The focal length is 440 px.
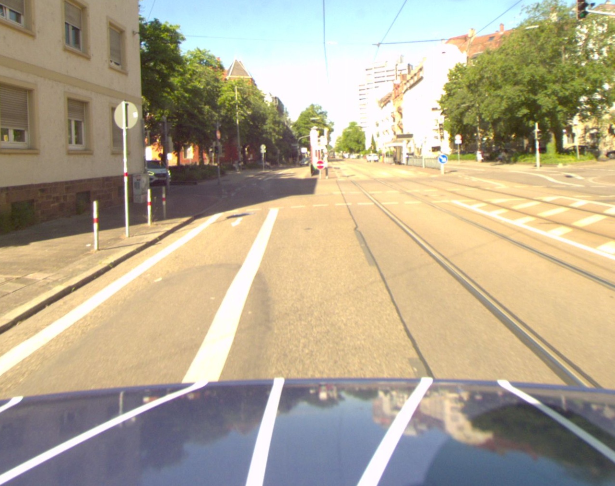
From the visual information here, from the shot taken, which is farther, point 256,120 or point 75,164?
point 256,120

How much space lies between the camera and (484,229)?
9967mm

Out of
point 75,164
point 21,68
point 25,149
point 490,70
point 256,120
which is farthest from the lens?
point 256,120

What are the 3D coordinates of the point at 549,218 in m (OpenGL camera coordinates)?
(6.01, 0.70, -11.40)

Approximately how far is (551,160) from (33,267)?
37.3 meters

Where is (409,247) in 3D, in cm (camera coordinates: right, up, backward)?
(182, -3, -819)

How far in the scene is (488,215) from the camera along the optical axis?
12.1 meters

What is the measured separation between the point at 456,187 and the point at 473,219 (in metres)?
11.0

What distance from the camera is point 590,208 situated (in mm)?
12412

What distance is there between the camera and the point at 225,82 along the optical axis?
5529 cm

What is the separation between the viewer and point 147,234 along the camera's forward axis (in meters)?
10.4

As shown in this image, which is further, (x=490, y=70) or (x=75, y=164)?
(x=490, y=70)

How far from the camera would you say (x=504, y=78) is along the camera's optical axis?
107 ft

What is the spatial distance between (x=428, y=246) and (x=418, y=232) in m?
1.54

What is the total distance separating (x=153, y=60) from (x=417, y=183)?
16.7 meters

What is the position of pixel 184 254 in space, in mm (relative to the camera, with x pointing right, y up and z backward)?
(-2404, -189, -8525)

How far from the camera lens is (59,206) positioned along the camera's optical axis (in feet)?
38.0

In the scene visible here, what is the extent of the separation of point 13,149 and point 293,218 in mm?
7540

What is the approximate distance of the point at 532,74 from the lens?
100ft

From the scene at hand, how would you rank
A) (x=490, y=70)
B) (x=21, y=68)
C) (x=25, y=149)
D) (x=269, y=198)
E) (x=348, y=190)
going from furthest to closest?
(x=490, y=70), (x=348, y=190), (x=269, y=198), (x=25, y=149), (x=21, y=68)

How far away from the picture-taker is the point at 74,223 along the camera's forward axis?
11648 millimetres

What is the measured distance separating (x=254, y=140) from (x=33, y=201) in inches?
2072

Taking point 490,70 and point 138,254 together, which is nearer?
point 138,254
